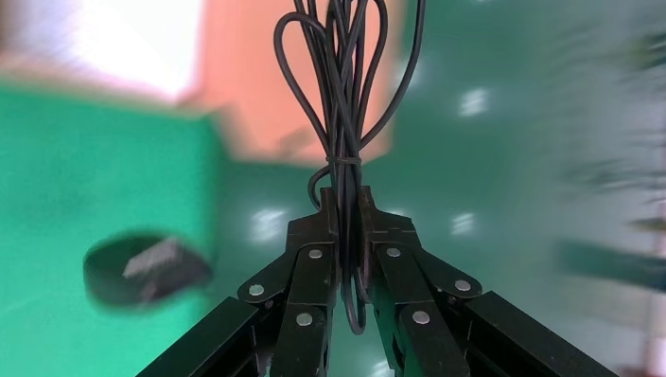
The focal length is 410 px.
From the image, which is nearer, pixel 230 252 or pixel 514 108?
pixel 230 252

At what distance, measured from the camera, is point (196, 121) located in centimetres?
40.6

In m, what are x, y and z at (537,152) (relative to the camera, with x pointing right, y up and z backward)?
(0.371, 0.064, -0.759)

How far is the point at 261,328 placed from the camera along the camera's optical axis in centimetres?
9.6

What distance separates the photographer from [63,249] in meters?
0.340

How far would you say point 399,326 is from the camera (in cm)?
8.9

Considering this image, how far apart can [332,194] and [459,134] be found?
497mm

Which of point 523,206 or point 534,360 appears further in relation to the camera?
point 523,206

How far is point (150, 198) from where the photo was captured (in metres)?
0.384

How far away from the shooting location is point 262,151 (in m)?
0.454

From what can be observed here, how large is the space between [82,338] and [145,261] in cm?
8.2

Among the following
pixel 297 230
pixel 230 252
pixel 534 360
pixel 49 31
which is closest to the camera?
pixel 534 360

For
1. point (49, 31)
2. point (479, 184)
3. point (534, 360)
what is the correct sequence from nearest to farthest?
1. point (534, 360)
2. point (49, 31)
3. point (479, 184)

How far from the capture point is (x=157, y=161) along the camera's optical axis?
387mm

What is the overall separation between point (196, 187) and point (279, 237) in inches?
4.44

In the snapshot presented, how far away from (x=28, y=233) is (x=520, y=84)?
27.82 inches

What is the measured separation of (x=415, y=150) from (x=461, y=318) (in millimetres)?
467

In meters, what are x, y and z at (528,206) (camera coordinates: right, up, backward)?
(0.354, -0.032, -0.756)

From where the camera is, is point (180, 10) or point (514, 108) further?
point (514, 108)

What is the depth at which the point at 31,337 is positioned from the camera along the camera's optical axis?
0.329 meters

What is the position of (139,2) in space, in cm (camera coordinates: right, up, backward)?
(-16.6, 16.0, -35.0)

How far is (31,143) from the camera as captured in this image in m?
0.321

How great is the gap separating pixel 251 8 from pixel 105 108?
17.5 centimetres
